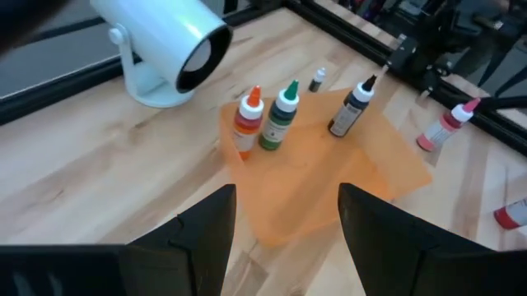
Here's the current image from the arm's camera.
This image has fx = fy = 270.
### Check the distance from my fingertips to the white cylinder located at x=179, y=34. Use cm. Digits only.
26.3

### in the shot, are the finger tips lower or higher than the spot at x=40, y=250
higher

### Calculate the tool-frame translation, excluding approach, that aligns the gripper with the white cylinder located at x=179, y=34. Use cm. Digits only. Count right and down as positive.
-10.7, -7.7

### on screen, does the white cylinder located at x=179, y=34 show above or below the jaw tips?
above

